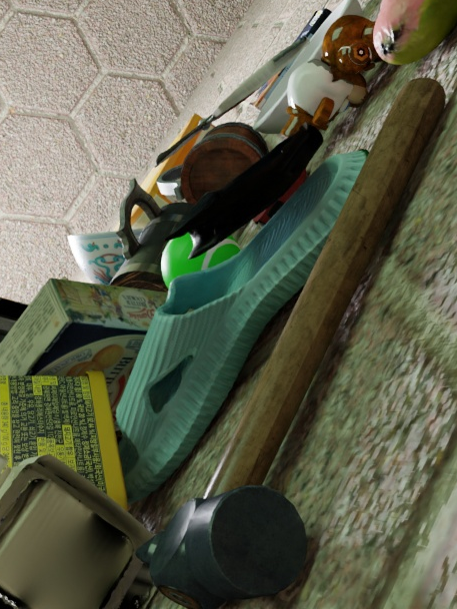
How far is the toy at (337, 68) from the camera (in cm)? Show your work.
Edges: (373, 22), (283, 133)
Actual size parallel to the image plane ≈ 11.3 cm
Size in the image = √((373 − 283)² + (133 − 22)²) = 143 px
Focal length ≈ 920 px
Depth = focal length × actual size ÷ size in the image = 920 × 11.3 ÷ 143 = 72.7 cm
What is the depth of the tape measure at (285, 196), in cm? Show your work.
Edges: (256, 224), (308, 174)
Actual size parallel to the image plane ≈ 5.9 cm
Size in the image = √((308 − 256)² + (224 − 174)²) = 72 px
Depth = focal length × actual size ÷ size in the image = 920 × 5.9 ÷ 72 = 75.4 cm
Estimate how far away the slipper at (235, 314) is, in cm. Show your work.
Edges: (363, 151), (128, 498)
Actual size parallel to the image plane ≈ 26.8 cm
Size in the image = √((363 − 128)² + (498 − 151)²) = 419 px
Depth = focal length × actual size ÷ size in the image = 920 × 26.8 ÷ 419 = 58.8 cm
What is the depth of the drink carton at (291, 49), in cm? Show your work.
Edges: (324, 7), (253, 106)
Actual size parallel to the image plane ≈ 13.4 cm
Size in the image = √((324 − 253)² + (106 − 7)²) = 122 px
Depth = focal length × actual size ÷ size in the image = 920 × 13.4 ÷ 122 = 101.0 cm
